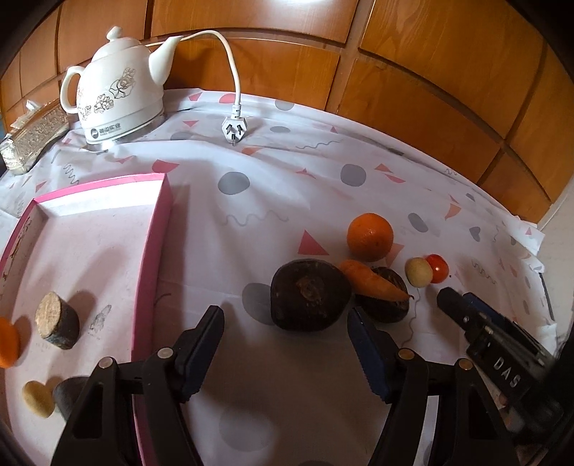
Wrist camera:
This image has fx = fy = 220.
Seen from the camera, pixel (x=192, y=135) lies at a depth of 10 in.
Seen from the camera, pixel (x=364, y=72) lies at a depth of 10 in.
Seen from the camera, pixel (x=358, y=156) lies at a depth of 11 in.
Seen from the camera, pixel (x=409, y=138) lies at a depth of 13 in.
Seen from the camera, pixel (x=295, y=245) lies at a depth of 7 in.
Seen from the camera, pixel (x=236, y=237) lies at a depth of 6 in.
